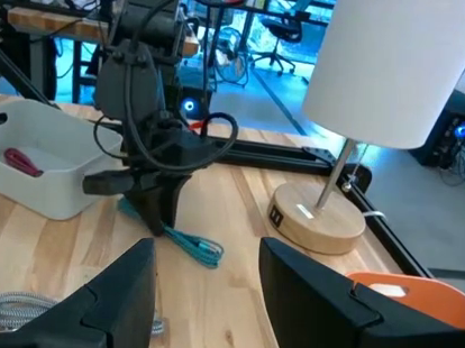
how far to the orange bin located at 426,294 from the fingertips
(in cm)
35.3

